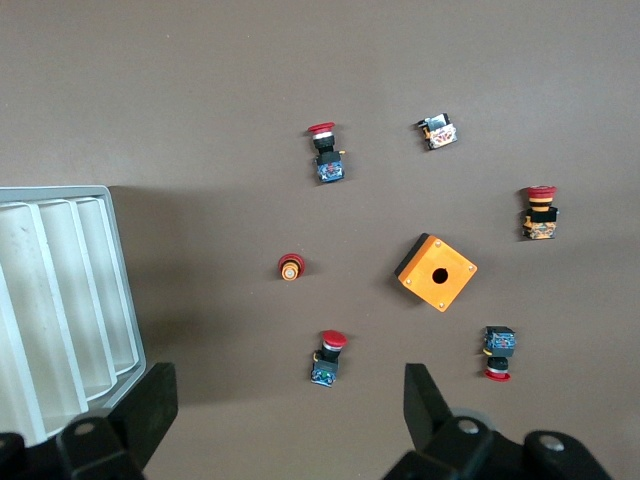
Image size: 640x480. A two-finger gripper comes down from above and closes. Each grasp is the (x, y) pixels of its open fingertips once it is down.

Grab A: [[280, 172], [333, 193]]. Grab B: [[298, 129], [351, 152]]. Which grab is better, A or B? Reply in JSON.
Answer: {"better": "B", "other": "slips"}

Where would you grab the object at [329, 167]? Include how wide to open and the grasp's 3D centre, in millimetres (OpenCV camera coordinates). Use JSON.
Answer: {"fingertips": [[308, 157], [345, 149]], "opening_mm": 52, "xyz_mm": [6, -127, 545]}

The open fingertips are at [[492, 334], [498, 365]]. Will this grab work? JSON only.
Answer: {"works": false, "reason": "too_narrow"}

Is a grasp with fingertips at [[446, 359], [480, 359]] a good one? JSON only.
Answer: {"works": false, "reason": "misses"}

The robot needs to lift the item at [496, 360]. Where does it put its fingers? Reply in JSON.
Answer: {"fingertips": [[479, 332], [511, 372]]}

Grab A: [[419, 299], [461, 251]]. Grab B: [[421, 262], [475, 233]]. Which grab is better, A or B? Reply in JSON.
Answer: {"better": "A", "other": "finger_hits_object"}

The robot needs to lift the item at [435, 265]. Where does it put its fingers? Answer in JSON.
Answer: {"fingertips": [[420, 300], [452, 245]]}

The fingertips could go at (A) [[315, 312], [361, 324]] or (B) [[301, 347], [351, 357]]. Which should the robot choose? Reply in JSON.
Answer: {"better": "B", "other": "misses"}

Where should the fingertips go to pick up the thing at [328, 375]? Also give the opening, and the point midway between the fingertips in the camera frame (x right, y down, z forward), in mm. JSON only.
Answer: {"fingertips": [[307, 350], [344, 359]], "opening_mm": 59, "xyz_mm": [5, 170, 594]}

